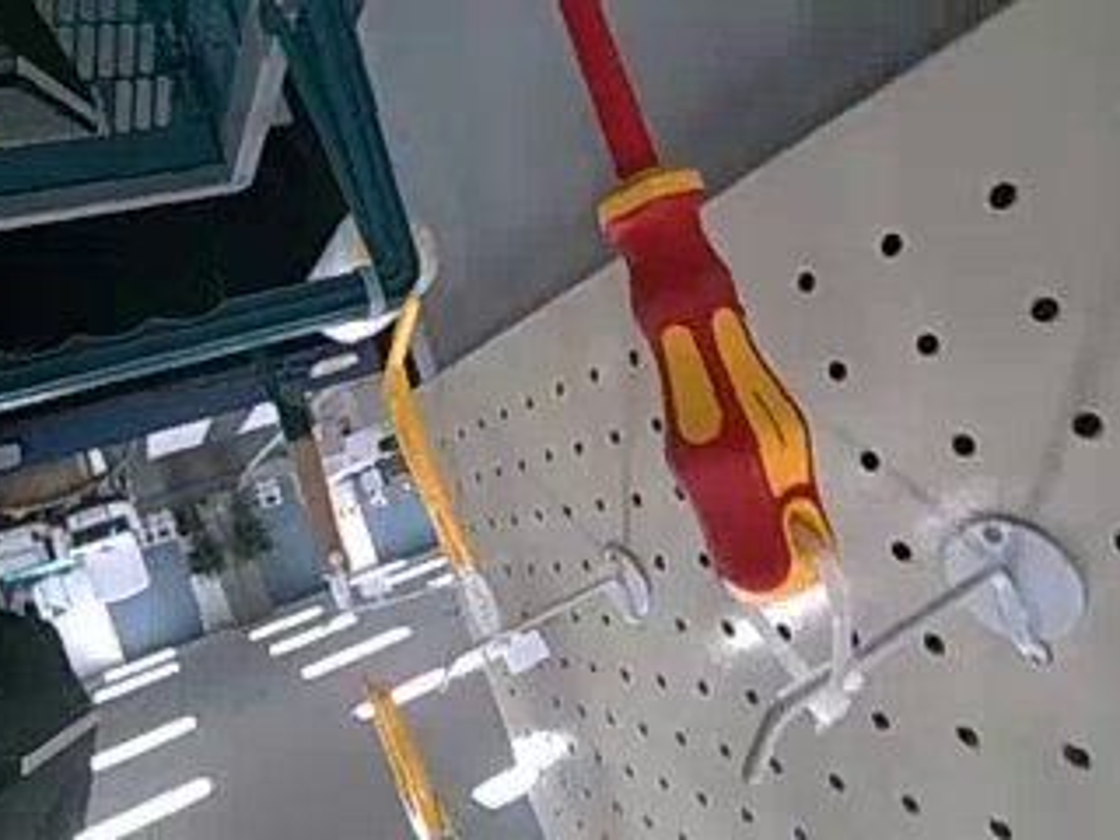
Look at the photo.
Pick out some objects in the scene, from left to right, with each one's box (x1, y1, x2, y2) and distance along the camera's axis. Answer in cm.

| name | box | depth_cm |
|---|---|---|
| red and yellow screwdriver | [560, 0, 833, 602] | 15.9 |
| metal pegboard hook | [742, 514, 1085, 784] | 19.8 |

